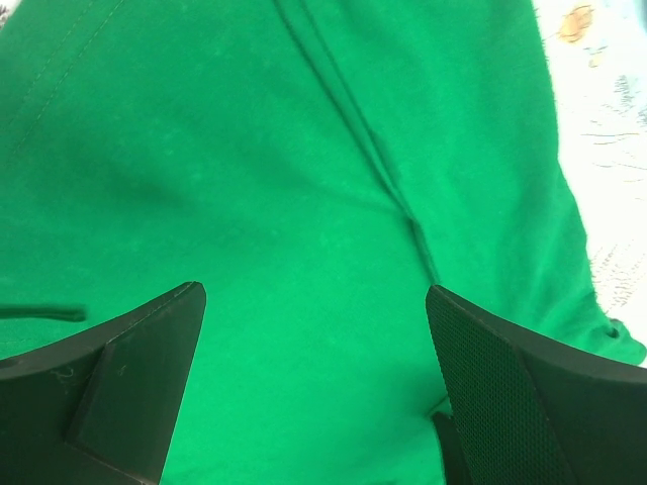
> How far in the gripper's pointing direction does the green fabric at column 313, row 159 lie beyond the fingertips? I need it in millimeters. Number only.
69
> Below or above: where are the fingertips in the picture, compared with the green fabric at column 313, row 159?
below
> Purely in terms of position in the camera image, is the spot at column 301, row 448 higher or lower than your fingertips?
lower
